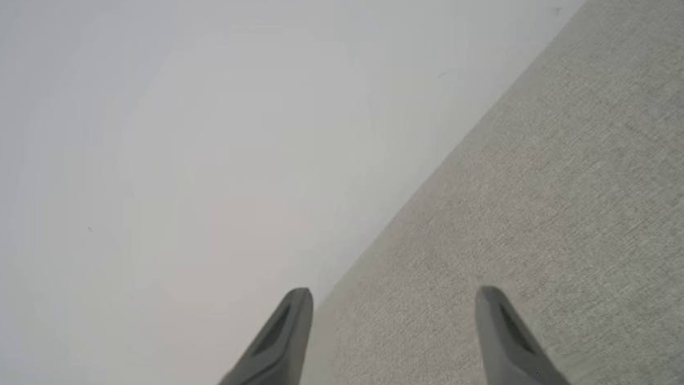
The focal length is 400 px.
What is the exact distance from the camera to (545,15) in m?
0.531

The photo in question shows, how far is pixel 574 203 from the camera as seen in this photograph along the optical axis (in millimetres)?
213

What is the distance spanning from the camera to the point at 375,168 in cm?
63.5

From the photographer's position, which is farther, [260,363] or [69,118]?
[69,118]

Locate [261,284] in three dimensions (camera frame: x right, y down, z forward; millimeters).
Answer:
(-147, 170, 746)

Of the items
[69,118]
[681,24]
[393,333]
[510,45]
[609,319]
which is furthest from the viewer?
[69,118]

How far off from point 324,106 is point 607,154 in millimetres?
433

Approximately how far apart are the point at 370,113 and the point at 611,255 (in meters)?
0.456

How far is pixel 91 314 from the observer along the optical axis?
799 millimetres

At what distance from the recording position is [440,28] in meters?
0.547

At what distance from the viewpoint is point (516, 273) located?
219 millimetres

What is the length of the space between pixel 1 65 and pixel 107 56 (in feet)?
0.485

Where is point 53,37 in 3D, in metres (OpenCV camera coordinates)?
(-0.366, -0.194, 0.583)

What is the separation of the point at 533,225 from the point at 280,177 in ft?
1.537

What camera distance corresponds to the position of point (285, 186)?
0.657 metres

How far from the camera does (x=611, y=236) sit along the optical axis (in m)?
0.180

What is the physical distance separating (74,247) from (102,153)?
0.653ft

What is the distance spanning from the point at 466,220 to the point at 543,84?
13.1cm

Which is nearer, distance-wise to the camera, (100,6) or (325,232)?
(100,6)

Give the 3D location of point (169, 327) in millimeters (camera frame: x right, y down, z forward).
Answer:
(-342, 269, 807)

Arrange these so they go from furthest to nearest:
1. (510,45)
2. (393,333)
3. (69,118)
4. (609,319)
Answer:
1. (69,118)
2. (510,45)
3. (393,333)
4. (609,319)

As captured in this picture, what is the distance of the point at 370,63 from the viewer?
571 mm

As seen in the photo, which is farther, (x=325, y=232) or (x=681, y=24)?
(x=325, y=232)
